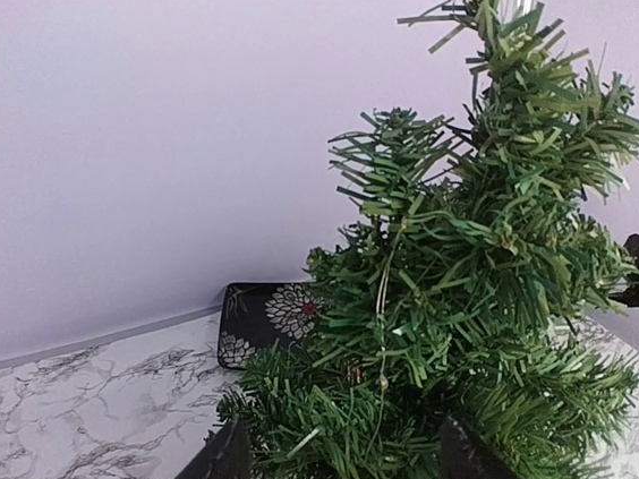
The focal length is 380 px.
Compared to the foliage at (470, 279), how much farther from the lens is pixel (231, 52)? (in cm) Reply in plain English.
Answer: Pixel (231, 52) sits 36.3 centimeters further back.
Which is nearest the camera out of pixel (222, 244) and pixel (35, 222)? Reply in plain English.
Answer: pixel (35, 222)
Work out how far pixel (317, 237) is from the camera's viewpoint. (in cm) Reply in plain English.
Answer: Pixel (317, 237) sits about 68.5 centimeters away.
For this image, determine the depth of pixel (466, 204). (in cm) Reply in plain English.
Answer: It's 11.1 centimeters away.
